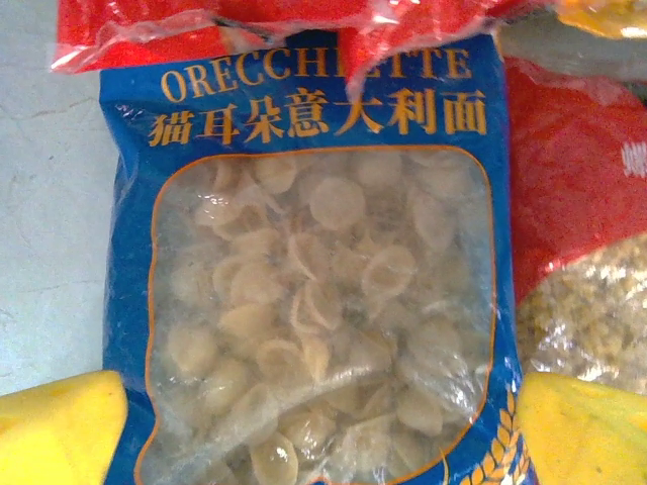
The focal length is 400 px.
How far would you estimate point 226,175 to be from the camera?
14.7 cm

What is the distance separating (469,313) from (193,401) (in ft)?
0.340

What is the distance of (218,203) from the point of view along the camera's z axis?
0.148 metres

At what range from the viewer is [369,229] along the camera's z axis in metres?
0.147

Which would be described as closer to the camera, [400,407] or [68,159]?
[400,407]

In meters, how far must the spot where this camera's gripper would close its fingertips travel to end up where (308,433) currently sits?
0.057

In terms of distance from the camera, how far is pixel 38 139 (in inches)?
7.16

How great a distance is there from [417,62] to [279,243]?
8.2cm

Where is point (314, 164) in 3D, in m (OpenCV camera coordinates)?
(-0.001, -0.028, 0.141)

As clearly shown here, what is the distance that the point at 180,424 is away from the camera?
5.53 inches

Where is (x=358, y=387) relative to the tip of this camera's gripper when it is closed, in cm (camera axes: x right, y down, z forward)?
(1.4, 1.7, 5.1)

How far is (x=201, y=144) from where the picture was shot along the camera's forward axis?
0.145 metres

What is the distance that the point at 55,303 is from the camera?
175 mm

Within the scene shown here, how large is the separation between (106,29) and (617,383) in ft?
0.721

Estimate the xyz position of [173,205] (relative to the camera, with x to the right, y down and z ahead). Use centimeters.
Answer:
(-5.2, -1.4, 14.3)

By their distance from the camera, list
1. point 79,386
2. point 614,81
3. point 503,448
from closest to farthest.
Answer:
1. point 79,386
2. point 503,448
3. point 614,81

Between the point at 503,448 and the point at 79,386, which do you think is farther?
the point at 503,448

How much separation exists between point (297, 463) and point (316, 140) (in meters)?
0.112

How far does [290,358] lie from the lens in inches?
5.80

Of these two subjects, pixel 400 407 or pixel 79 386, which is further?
pixel 400 407

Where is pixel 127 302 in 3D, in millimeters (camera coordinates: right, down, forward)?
(-69, 21, 144)

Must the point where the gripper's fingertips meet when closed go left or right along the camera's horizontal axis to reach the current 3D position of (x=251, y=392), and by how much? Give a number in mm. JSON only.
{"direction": "left", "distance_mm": 25}

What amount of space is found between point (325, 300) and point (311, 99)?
72mm

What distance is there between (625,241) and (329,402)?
0.437 feet

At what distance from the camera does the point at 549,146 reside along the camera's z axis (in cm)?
16.1

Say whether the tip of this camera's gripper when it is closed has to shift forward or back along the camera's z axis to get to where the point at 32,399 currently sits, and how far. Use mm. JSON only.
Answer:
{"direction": "back", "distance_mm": 18}

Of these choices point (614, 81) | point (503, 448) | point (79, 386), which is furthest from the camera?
point (614, 81)
